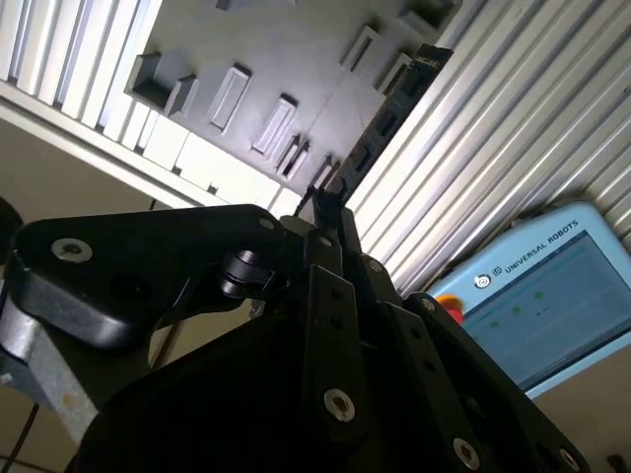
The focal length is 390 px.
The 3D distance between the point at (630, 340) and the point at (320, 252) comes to 0.502m.
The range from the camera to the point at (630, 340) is 0.442m.
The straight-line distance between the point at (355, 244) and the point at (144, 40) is 0.305m.
